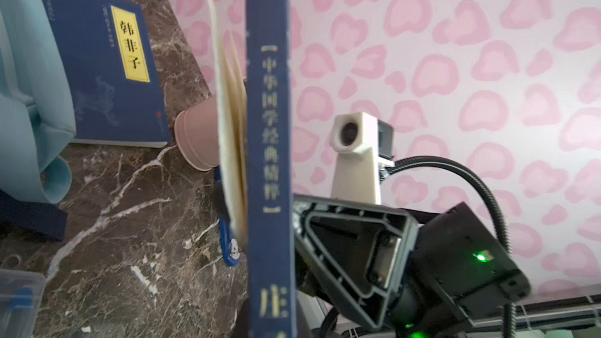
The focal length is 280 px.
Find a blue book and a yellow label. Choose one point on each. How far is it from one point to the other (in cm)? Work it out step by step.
Blue book: at (99, 29), depth ≈ 32.3 cm
Yellow label: at (132, 54), depth ≈ 34.9 cm
Offset in the image plane ≈ 3.2 cm
Depth offset = 34.9 − 32.3 = 2.6 cm
Straight-line distance = √(offset in the image plane² + depth offset²) = √(3.2² + 2.6²) = 4.1 cm
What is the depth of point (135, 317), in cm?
26.2
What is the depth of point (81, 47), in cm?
29.7
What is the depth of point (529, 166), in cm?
47.1
